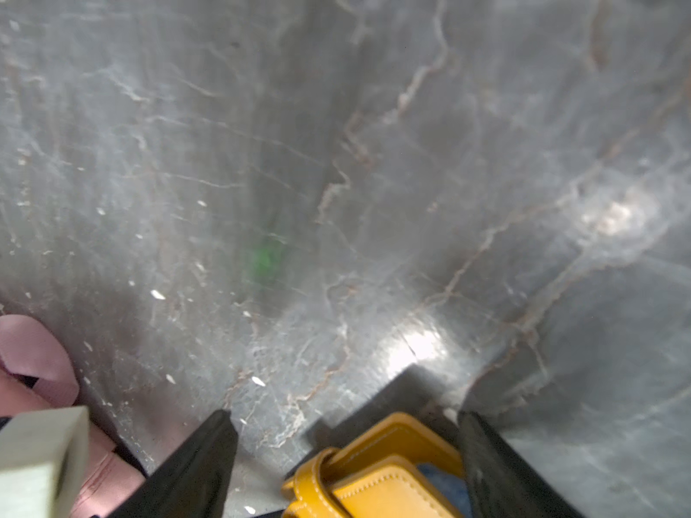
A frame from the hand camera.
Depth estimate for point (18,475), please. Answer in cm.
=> 8.5 cm
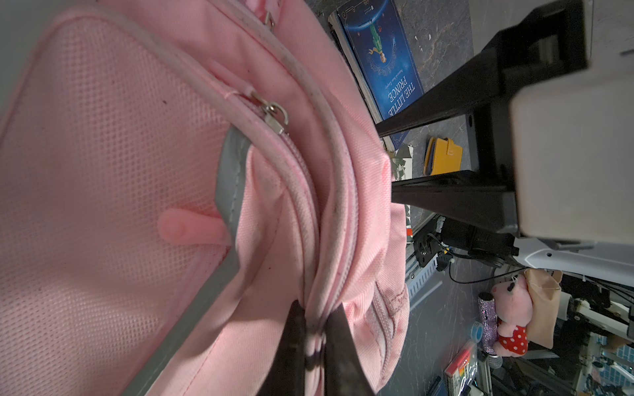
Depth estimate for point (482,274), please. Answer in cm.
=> 65.6 cm
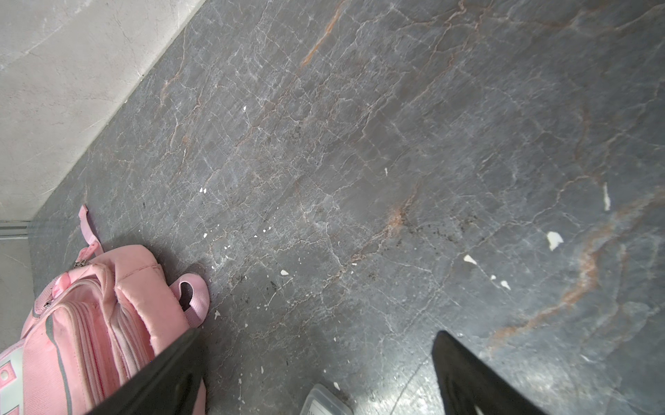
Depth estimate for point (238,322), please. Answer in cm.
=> 26.3 cm
